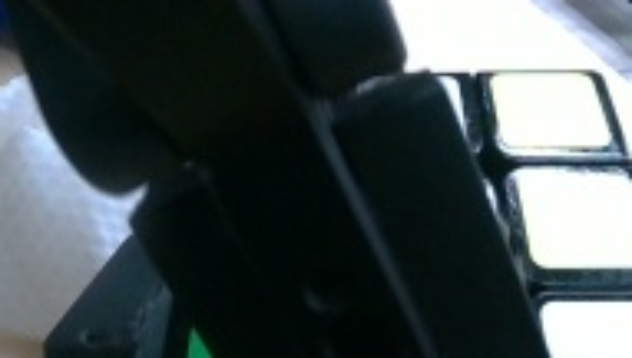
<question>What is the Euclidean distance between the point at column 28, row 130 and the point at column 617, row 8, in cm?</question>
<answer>About 395.0 centimetres</answer>
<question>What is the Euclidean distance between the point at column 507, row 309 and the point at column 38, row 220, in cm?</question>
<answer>About 12.4 centimetres</answer>
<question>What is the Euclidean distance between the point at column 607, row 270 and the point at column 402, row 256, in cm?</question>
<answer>About 3.1 centimetres</answer>
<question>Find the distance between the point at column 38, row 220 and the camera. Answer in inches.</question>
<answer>About 6.2 inches</answer>
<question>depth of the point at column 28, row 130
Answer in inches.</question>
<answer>About 6.4 inches</answer>
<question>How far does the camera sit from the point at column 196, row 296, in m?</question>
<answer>About 0.061 metres</answer>
